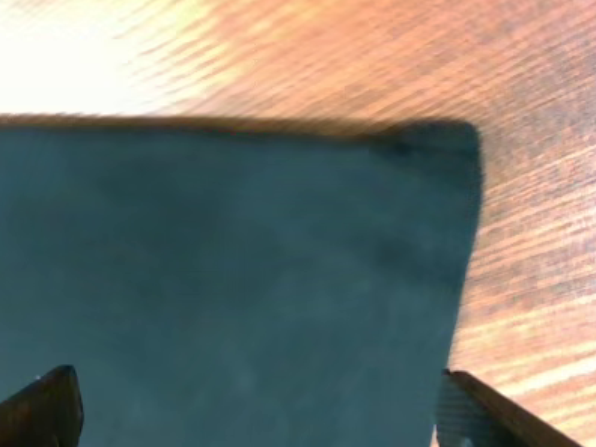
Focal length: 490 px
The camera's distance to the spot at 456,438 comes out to 8.9 centimetres.
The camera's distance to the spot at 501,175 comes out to 13.2 centimetres.
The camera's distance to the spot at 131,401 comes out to 17.1 centimetres.
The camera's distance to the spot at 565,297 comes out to 13.8 centimetres.
